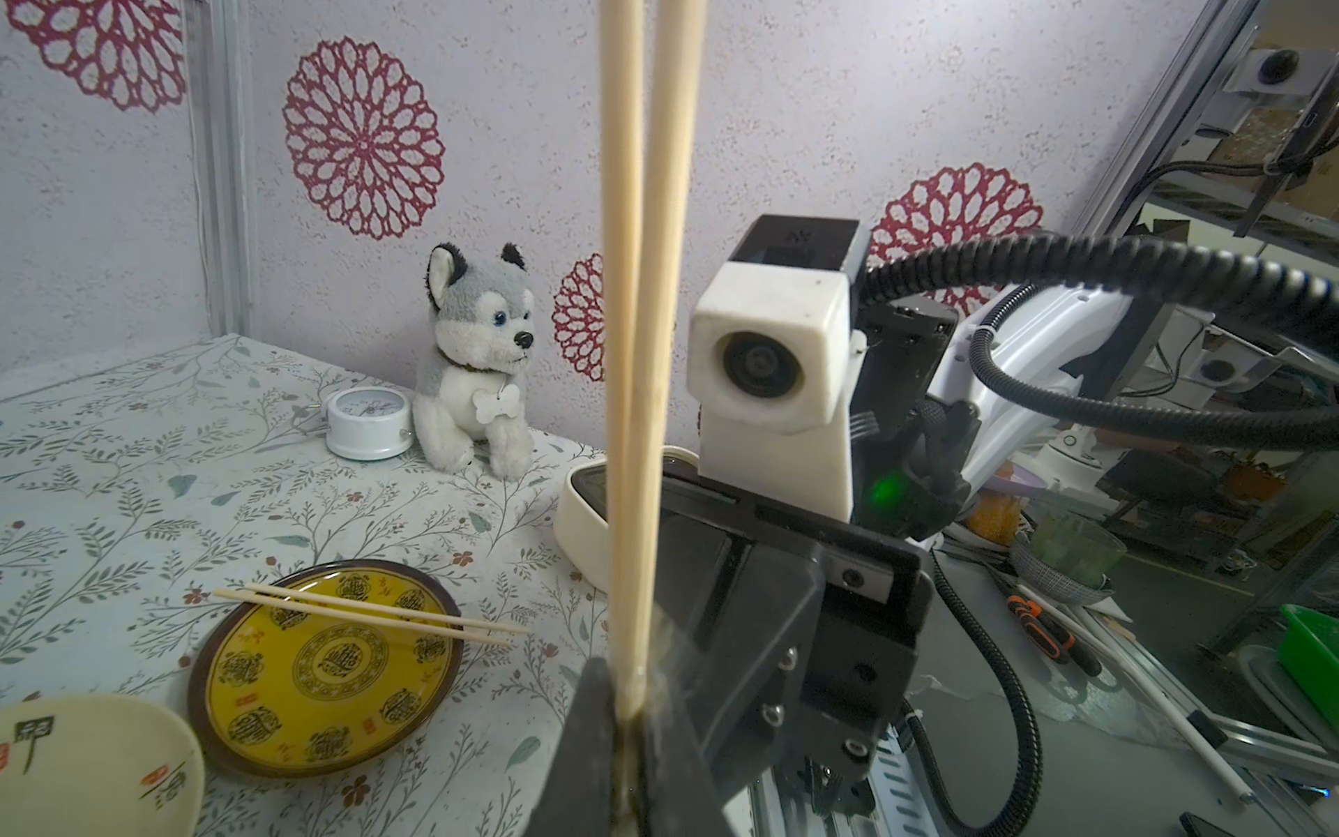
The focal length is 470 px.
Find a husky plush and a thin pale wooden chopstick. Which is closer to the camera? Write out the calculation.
Husky plush: at (471, 388), depth: about 51.4 cm
Thin pale wooden chopstick: at (258, 588), depth: about 33.1 cm
Depths: 33.1 < 51.4
Closer: thin pale wooden chopstick
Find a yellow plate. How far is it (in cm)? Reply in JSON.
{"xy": [309, 690], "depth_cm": 30.3}
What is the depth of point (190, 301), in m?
0.62
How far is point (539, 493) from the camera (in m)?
0.55
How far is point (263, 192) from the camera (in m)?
0.63
